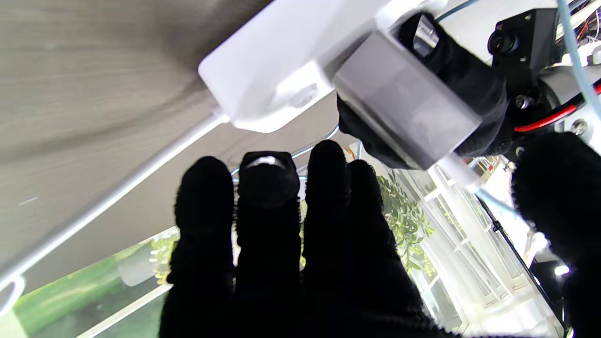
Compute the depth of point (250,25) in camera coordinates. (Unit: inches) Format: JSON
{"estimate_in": 4.1}
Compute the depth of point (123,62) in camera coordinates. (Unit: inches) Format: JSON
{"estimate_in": 3.7}
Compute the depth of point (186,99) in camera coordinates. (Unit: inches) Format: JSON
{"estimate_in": 5.3}
